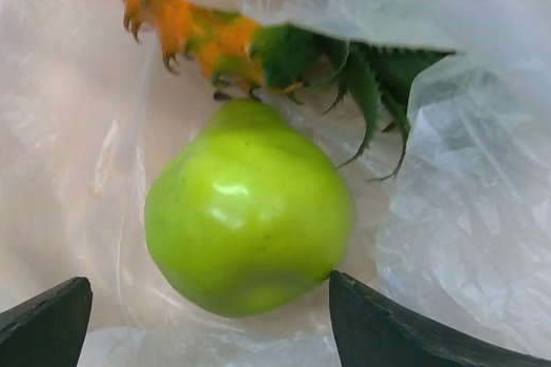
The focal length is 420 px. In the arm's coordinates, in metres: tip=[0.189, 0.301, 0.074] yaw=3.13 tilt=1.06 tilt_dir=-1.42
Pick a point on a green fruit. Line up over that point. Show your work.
Green fruit: at (249, 210)
Going straight down, the gripper lands at: (208, 286)
Offset right in the image ≈ 0.021 m
Offset up in the image ≈ 0.021 m
Image right, in the arm's axes = (cos(yaw), sin(yaw)) = (cos(3.13), sin(3.13)) = (-1.000, 0.012)
Image up, in the arm's axes = (-sin(yaw), cos(yaw)) = (-0.012, -1.000)
Move = offset right × image right + offset up × image up = 0.021 × (-1.000, 0.012) + 0.021 × (-0.012, -1.000) = (-0.021, -0.021) m
Target = tip + move = (0.189, 0.301) + (-0.021, -0.021) = (0.168, 0.280) m
Distance to move = √((-0.021)² + (-0.021)²) = 0.030 m
Already lined up (within 0.02 m)? 0.030 ≥ 0.02, so no
